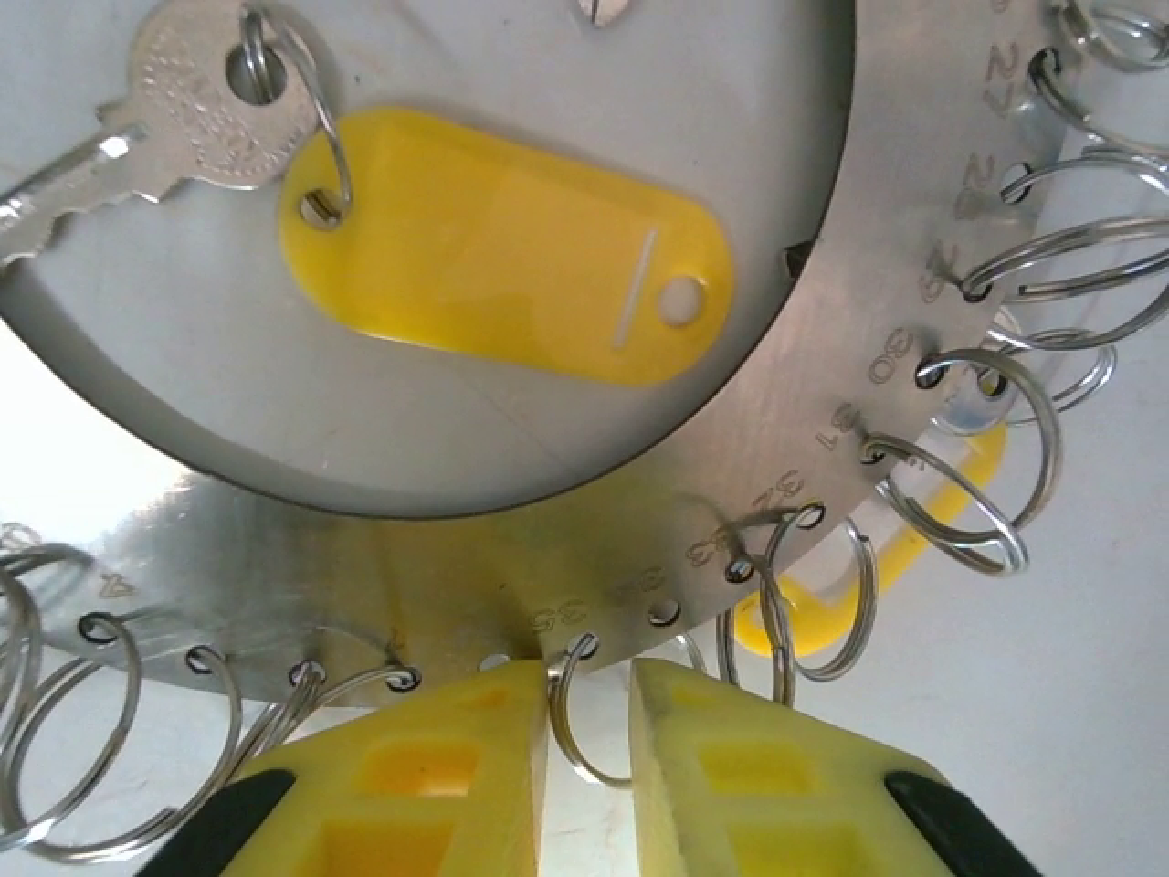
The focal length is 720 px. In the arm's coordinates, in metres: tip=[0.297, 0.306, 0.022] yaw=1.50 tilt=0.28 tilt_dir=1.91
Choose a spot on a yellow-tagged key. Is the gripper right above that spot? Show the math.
Yellow-tagged key: at (494, 245)
Spot straight below the gripper: (585, 680)
Gap right in the picture ≈ -0.010 m
Gap up in the picture ≈ 0.057 m
Picture right, in the arm's axes = (cos(yaw), sin(yaw)) = (cos(1.50), sin(1.50)) = (0.071, 0.997)
Picture up, in the arm's axes = (-sin(yaw), cos(yaw)) = (-0.997, 0.071)
Move = gap right × picture right + gap up × picture up = -0.010 × (0.071, 0.997) + 0.057 × (-0.997, 0.071) = (-0.058, -0.006) m
Target = tip + move = (0.297, 0.306) + (-0.058, -0.006) = (0.239, 0.300) m
Distance to move = √((-0.058)² + (-0.006)²) = 0.058 m
Lined up (within 0.02 m)? 0.058 ≥ 0.02, so no
